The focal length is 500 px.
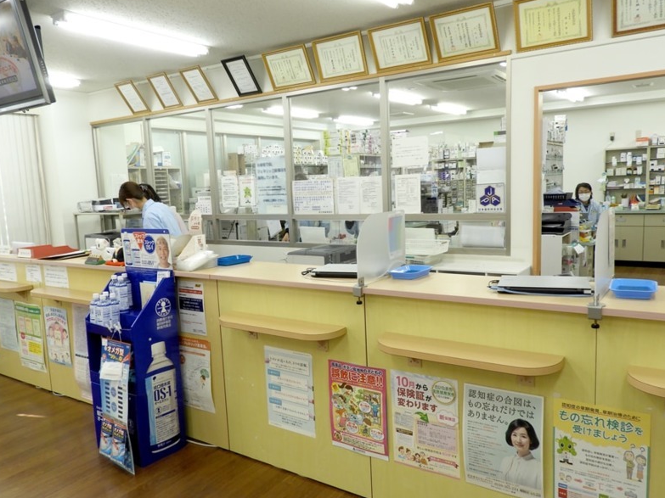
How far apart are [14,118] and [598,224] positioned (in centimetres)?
630

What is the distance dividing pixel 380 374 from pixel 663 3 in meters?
2.93

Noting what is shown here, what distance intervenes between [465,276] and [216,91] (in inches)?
155

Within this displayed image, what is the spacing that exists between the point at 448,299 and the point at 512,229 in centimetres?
209

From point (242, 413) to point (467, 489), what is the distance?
4.17ft

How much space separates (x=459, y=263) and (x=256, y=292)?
2.08 metres

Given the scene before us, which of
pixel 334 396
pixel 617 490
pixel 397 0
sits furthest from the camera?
pixel 397 0

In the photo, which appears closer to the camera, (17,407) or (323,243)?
(17,407)

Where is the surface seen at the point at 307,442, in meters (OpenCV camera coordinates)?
(-0.13, 1.00, 2.57)

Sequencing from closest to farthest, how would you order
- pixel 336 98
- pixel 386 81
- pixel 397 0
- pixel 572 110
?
pixel 397 0 → pixel 386 81 → pixel 336 98 → pixel 572 110

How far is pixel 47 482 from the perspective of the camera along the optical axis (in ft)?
8.67

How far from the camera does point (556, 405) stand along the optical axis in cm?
192

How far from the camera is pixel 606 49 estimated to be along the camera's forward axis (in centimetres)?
342

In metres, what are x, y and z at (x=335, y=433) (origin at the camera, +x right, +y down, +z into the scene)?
(0.02, 0.91, 2.45)

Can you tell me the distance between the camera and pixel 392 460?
2.31m

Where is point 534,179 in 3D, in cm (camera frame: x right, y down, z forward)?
(150, -52, 377)

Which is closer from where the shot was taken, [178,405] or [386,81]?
[178,405]

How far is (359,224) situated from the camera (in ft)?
15.4

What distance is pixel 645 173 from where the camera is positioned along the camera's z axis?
9.04 meters

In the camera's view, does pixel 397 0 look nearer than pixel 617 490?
No

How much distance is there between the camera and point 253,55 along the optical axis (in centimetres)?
498

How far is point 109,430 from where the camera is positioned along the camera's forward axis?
276cm

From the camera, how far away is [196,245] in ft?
9.74
